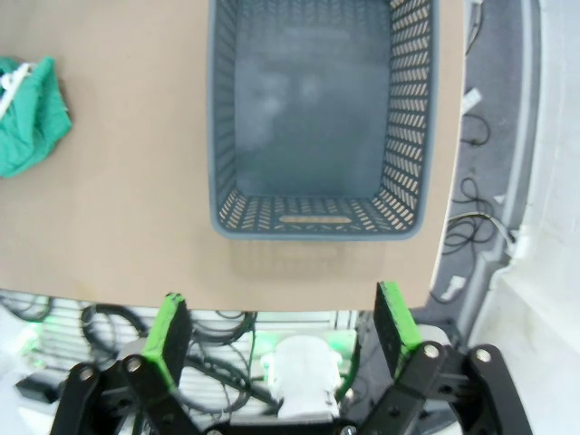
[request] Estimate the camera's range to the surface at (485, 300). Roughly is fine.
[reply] 156 cm.
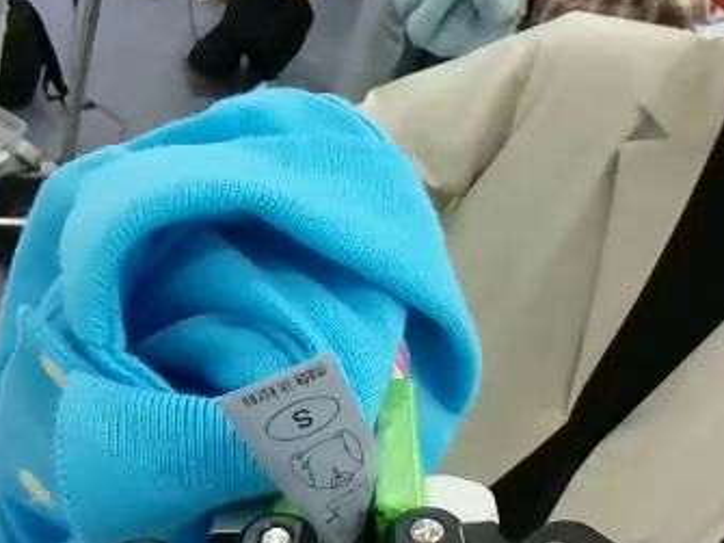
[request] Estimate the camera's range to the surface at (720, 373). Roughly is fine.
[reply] 54 cm.
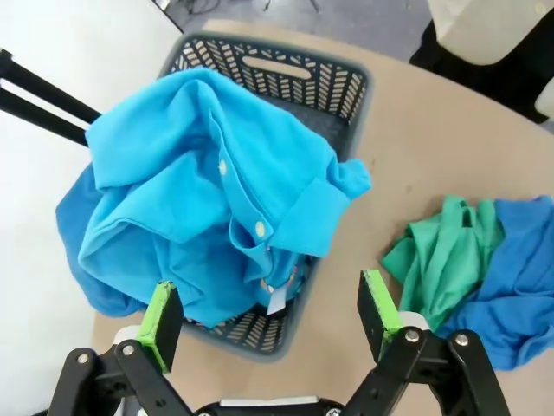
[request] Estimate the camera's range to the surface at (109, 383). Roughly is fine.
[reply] 8 cm.
